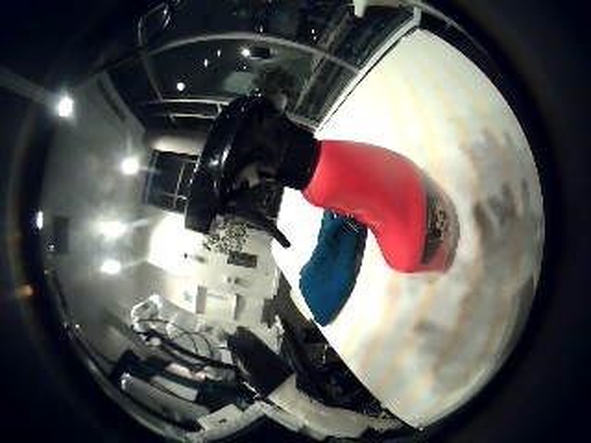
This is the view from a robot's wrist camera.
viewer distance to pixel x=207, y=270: 286.8 centimetres
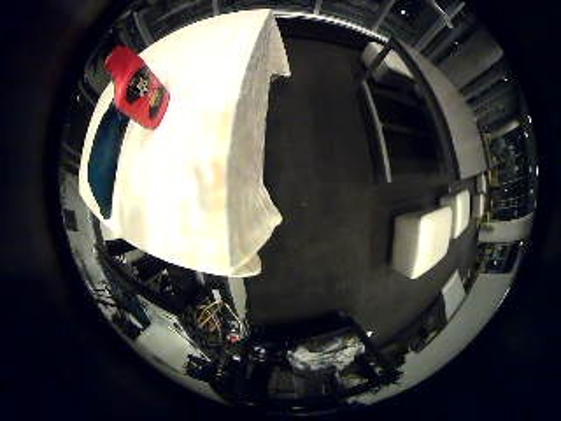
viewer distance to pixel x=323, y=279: 81.9 centimetres
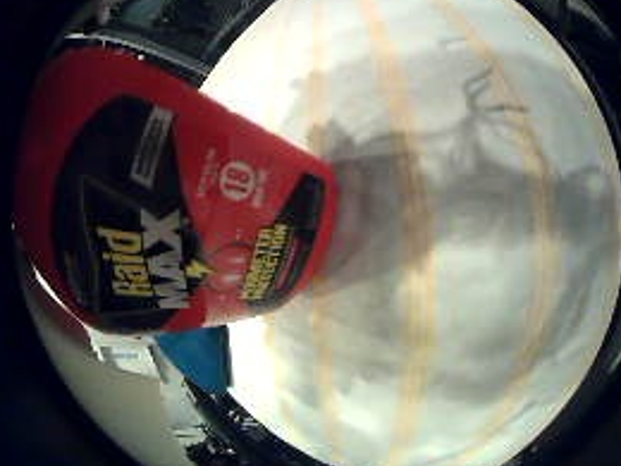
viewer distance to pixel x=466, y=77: 5.4 centimetres
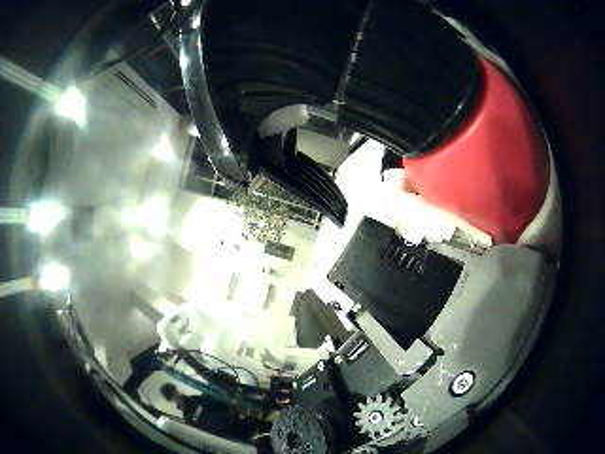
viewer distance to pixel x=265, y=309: 310.6 centimetres
